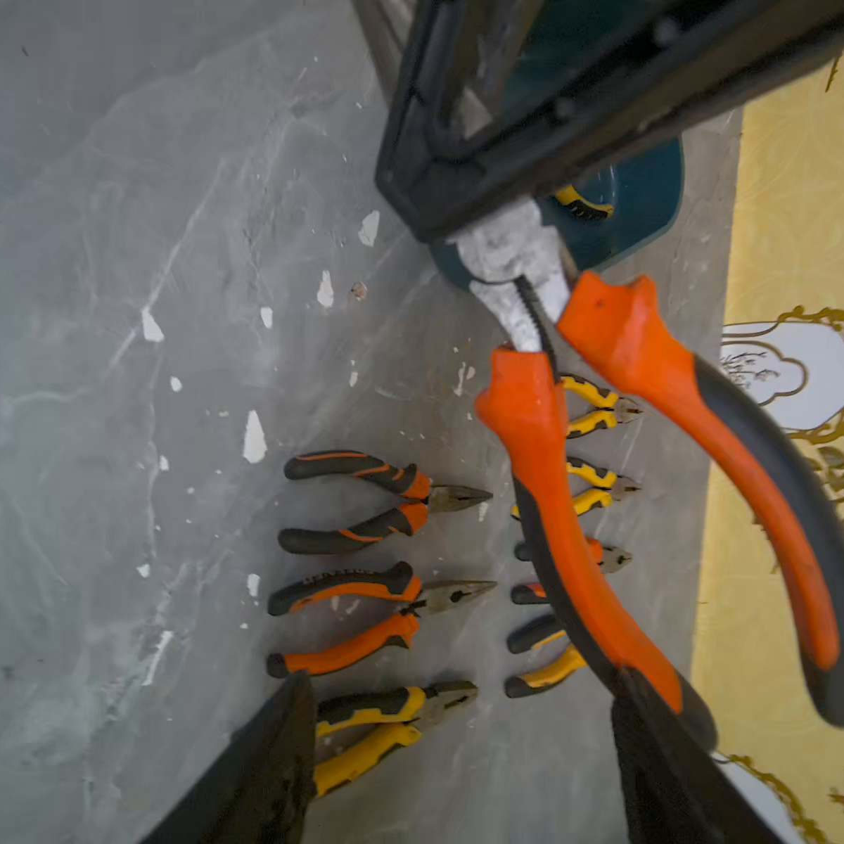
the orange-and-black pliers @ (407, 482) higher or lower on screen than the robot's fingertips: higher
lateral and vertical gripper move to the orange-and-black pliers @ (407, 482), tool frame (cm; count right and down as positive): -3.5, 8.7
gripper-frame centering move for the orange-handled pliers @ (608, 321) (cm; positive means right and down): 3.2, -6.0
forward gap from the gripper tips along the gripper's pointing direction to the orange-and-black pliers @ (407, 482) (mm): 207
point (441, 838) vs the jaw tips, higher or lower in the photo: lower
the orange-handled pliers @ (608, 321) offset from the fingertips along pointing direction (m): 0.040
